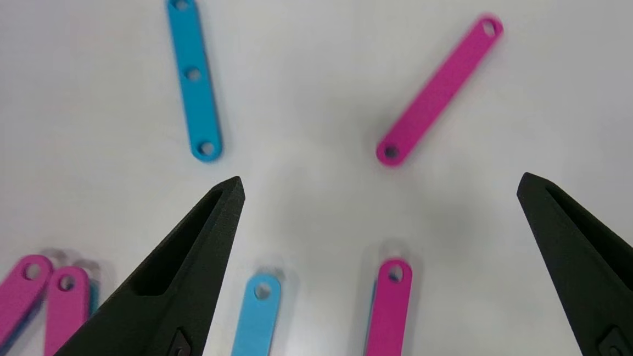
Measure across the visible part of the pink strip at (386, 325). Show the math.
Real size ≈ 2.1 cm
Edge pixels: (369, 323), (405, 328)
Apparent size = √((405 - 369)² + (328 - 323)²) = 36 px
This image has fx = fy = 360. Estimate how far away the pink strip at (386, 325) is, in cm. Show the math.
Distance from the camera = focal length · real size / apparent size = 360 · 2.1 / 36 = 21.0 cm
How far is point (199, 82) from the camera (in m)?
0.23
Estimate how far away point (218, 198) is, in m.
0.11
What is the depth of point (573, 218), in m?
0.10
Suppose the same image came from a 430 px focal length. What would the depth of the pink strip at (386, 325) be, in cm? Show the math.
Distance from the camera = focal length · real size / apparent size = 430 · 2.1 / 36 = 25.1 cm
